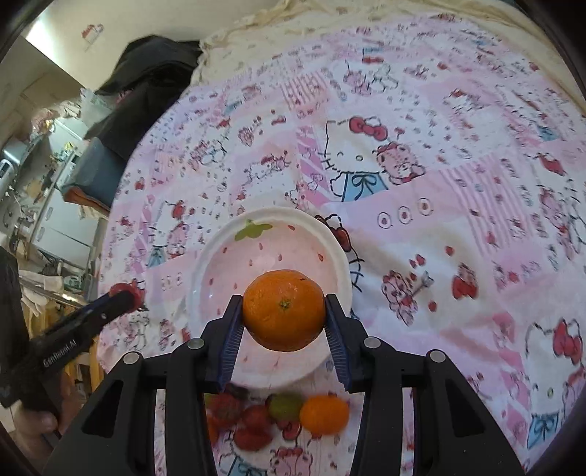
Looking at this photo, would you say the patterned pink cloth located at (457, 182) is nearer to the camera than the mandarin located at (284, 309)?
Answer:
Nope
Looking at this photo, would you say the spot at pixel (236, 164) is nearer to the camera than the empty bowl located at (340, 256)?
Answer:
Nope
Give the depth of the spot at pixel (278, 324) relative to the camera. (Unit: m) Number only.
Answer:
0.097
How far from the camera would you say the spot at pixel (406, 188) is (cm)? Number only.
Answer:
20.1
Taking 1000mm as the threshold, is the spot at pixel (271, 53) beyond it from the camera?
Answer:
Nope
